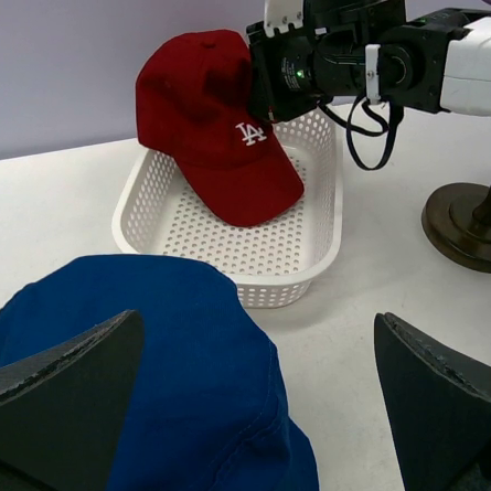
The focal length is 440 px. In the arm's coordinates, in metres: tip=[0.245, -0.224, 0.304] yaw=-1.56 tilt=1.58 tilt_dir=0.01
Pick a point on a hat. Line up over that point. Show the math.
Hat: pixel (194, 82)
Where the gripper would land: (251, 397)
Offset right in the picture ≈ -0.081 m
Offset up in the picture ≈ 0.390 m
Picture right, in the arm's axes = (cos(yaw), sin(yaw)) = (cos(-1.56), sin(-1.56)) = (0.011, -1.000)
Picture up, in the arm's axes = (-sin(yaw), cos(yaw)) = (1.000, 0.011)
Move = offset right · picture right + offset up · picture up = -0.081 · (0.011, -1.000) + 0.390 · (1.000, 0.011) = (0.389, 0.085) m
Target = tip + move = (0.245, -0.224) + (0.389, 0.085) = (0.634, -0.139) m
Length of the move = √(0.389² + 0.085²) = 0.398 m
Lined up to begin with (within 0.02 m)? 0.398 ≥ 0.02, so no
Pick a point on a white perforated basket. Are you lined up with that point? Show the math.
White perforated basket: pixel (273, 259)
Where the gripper would land: (251, 397)
Offset right in the picture ≈ 0.023 m
Offset up in the picture ≈ 0.272 m
Picture right, in the arm's axes = (cos(yaw), sin(yaw)) = (cos(-1.56), sin(-1.56)) = (0.011, -1.000)
Picture up, in the arm's axes = (-sin(yaw), cos(yaw)) = (1.000, 0.011)
Move = offset right · picture right + offset up · picture up = 0.023 · (0.011, -1.000) + 0.272 · (1.000, 0.011) = (0.272, -0.020) m
Target = tip + move = (0.245, -0.224) + (0.272, -0.020) = (0.517, -0.244) m
Length of the move = √(0.272² + (-0.020)²) = 0.273 m
Lined up (within 0.02 m)? 0.273 ≥ 0.02, so no
